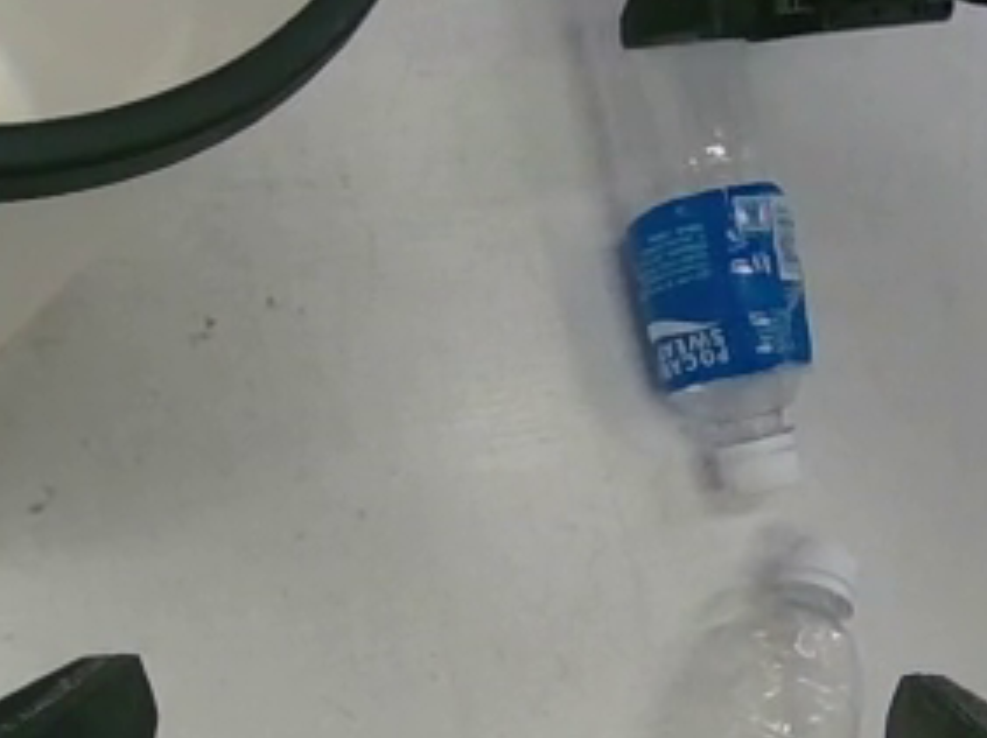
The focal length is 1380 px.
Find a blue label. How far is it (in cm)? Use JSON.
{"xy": [712, 257], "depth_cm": 51.1}
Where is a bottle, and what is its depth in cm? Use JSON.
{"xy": [764, 711], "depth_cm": 52.7}
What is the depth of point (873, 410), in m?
0.62
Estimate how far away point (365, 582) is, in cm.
47.9
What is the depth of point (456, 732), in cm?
48.9
